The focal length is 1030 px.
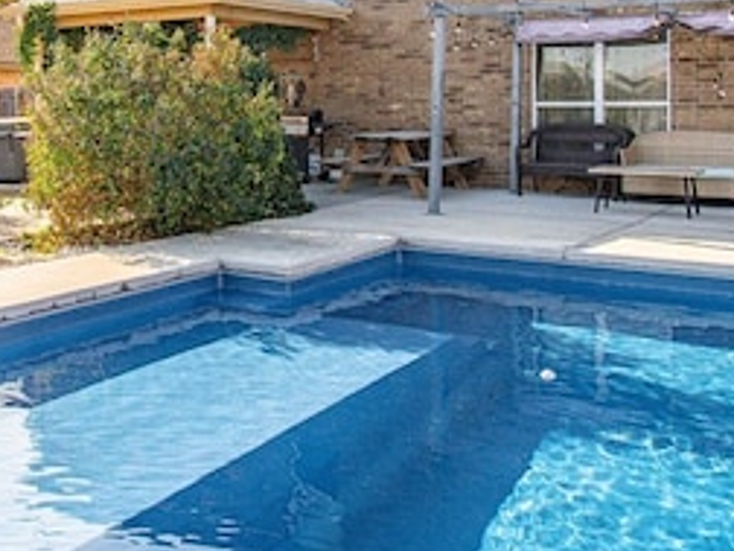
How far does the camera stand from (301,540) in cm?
418

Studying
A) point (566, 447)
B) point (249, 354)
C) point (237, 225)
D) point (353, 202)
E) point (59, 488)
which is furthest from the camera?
point (353, 202)

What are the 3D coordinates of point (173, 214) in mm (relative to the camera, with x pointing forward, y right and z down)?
(9605, -1829, -571)

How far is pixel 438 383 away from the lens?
251 inches

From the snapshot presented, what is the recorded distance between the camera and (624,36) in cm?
1227

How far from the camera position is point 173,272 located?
7889 mm

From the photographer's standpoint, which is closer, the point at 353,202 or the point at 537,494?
the point at 537,494

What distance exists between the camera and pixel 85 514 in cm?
427

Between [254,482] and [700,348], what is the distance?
3812 millimetres

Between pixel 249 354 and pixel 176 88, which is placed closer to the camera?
pixel 249 354

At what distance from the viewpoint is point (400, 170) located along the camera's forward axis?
13.3m

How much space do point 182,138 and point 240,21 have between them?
3.82 m

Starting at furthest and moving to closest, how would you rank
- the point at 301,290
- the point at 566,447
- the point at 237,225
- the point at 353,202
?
the point at 353,202
the point at 237,225
the point at 301,290
the point at 566,447

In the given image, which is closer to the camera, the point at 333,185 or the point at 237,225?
the point at 237,225

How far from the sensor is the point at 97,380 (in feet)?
20.1

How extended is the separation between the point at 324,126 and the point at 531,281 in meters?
6.38

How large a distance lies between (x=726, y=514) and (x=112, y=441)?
274cm

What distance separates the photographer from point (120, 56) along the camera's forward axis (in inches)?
365

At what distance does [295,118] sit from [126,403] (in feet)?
28.9

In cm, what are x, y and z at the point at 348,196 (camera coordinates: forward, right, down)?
(1325, -27, -100)

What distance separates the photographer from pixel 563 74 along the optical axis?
13640 millimetres

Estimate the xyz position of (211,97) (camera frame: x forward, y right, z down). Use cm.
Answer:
(970, -149, -169)

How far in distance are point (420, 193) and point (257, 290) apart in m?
5.39
